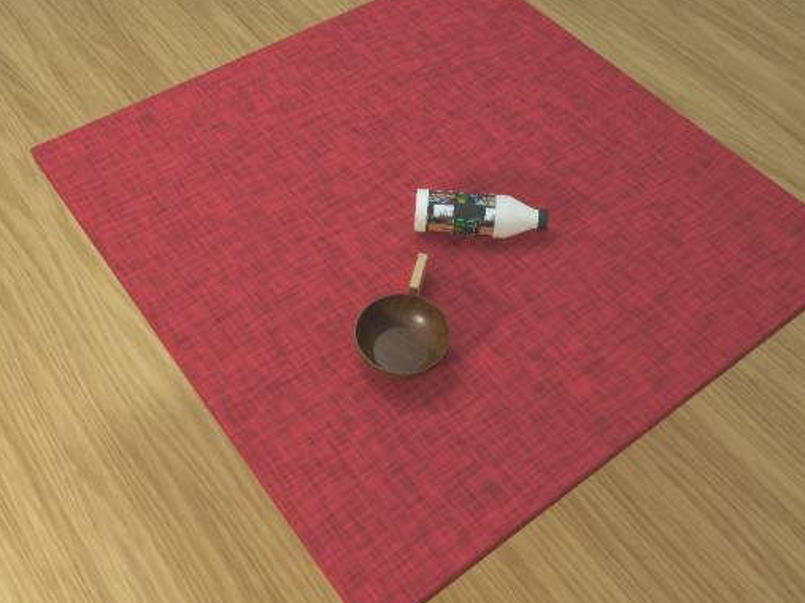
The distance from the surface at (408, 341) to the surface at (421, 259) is 11 centimetres.
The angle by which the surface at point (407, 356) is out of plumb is 90°.
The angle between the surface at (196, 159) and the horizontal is 0°.
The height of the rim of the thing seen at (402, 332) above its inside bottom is 4 centimetres.
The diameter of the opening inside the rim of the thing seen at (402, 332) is 11 centimetres.
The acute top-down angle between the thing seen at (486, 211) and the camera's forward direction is 89°.
